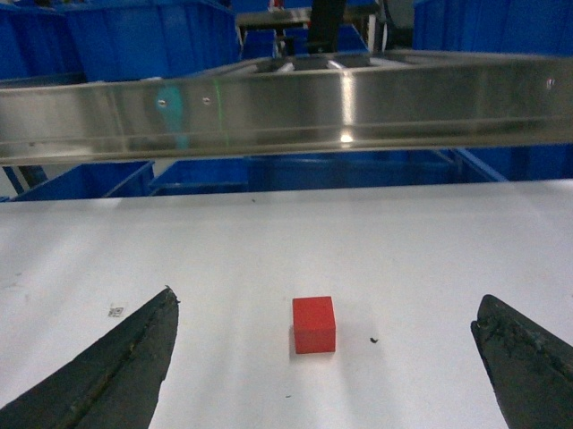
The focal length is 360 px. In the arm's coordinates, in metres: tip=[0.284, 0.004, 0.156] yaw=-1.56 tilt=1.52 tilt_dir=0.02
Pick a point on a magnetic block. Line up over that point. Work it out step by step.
Magnetic block: pixel (313, 323)
Going straight down, the gripper lands: below the image
Offset right in the image ≈ -0.006 m
Offset up in the image ≈ 0.132 m
Image right, in the arm's axes = (cos(yaw), sin(yaw)) = (cos(-1.56), sin(-1.56)) = (0.011, -1.000)
Image up, in the arm's axes = (-sin(yaw), cos(yaw)) = (1.000, 0.011)
Move = offset right × image right + offset up × image up = -0.006 × (0.011, -1.000) + 0.132 × (1.000, 0.011) = (0.132, 0.007) m
Target = tip + move = (0.284, 0.004) + (0.132, 0.007) = (0.416, 0.011) m
Distance to move = √(0.132² + 0.007²) = 0.132 m
Lined up to begin with (within 0.02 m)? 0.132 ≥ 0.02, so no
